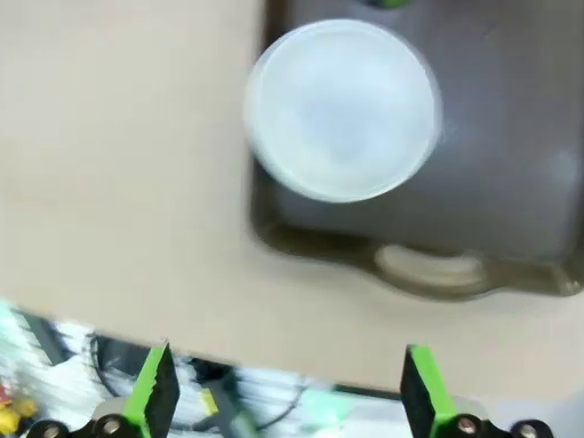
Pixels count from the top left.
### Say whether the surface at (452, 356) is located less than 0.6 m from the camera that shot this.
yes

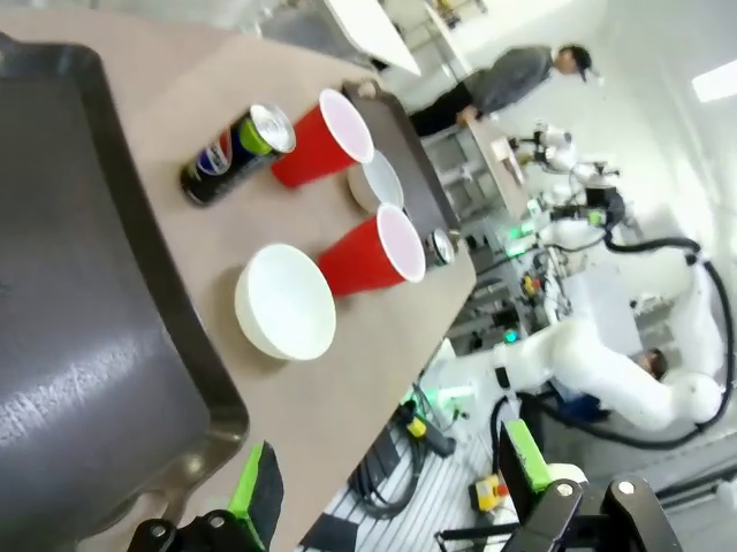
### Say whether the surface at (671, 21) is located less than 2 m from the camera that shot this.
no

